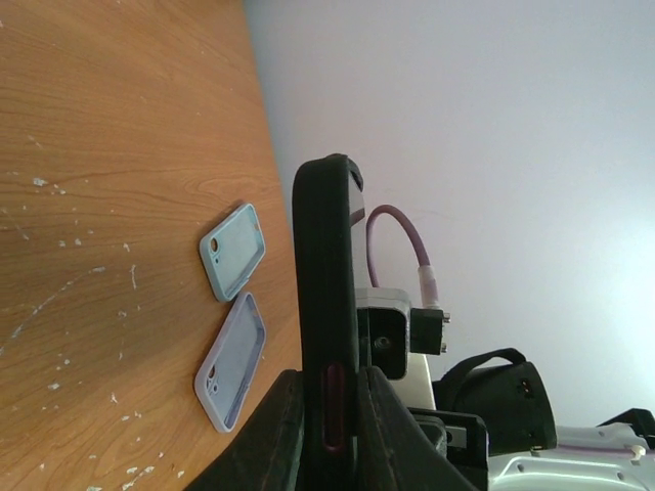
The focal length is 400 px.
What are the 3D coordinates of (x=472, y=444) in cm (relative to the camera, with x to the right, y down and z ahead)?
(7.5, 10.0, 20.1)

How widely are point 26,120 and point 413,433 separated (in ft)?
0.945

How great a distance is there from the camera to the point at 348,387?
0.078 metres

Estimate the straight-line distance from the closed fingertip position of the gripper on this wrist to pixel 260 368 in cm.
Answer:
43.7

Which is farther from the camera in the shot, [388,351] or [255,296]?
[255,296]

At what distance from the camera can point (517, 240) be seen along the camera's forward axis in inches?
27.03

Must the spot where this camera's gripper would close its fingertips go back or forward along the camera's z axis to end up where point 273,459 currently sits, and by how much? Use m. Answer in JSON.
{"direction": "back", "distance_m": 0.039}

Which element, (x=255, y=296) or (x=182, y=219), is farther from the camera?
(x=255, y=296)

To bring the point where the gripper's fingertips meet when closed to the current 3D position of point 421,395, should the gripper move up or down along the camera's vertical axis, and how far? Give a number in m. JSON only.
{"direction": "down", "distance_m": 0.045}

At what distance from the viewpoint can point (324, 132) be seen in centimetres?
72.9

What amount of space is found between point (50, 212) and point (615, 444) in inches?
19.03

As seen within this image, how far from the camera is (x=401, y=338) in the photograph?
0.649ft

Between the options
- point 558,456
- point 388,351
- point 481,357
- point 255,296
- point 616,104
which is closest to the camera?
point 388,351

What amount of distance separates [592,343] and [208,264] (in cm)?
66.3

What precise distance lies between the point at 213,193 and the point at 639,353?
0.738m

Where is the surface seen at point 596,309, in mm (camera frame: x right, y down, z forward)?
(464, 107, 676)

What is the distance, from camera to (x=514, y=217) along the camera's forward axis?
68.2 centimetres

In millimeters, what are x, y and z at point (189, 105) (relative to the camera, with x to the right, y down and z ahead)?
(-150, -157, 444)

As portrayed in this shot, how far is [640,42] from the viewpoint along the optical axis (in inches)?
23.84

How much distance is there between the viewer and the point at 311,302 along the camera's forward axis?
0.080 meters

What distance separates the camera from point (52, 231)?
0.814ft

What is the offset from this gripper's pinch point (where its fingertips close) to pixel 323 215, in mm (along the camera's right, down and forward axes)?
(-1, -41, -15)

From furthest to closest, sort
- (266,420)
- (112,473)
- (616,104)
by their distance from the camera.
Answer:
(616,104)
(112,473)
(266,420)

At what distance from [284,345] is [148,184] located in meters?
0.336

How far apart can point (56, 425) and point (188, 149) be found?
0.943 feet

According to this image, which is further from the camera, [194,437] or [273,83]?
[273,83]

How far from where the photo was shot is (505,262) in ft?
2.284
